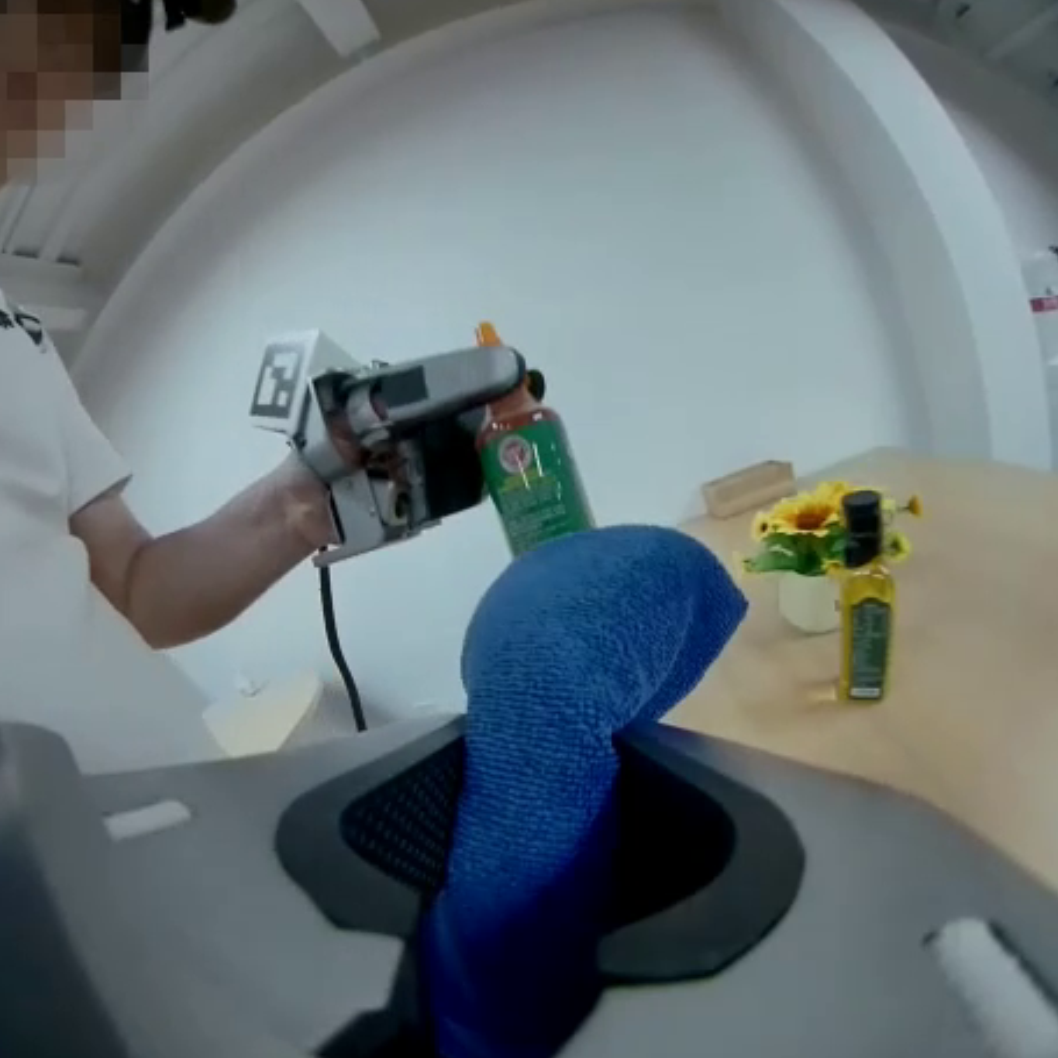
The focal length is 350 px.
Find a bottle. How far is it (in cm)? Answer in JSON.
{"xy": [524, 449], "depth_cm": 18.5}
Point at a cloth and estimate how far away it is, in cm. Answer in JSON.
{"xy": [601, 626], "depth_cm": 9.5}
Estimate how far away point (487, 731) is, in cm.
8.7
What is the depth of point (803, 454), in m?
0.864
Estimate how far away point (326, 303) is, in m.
0.823
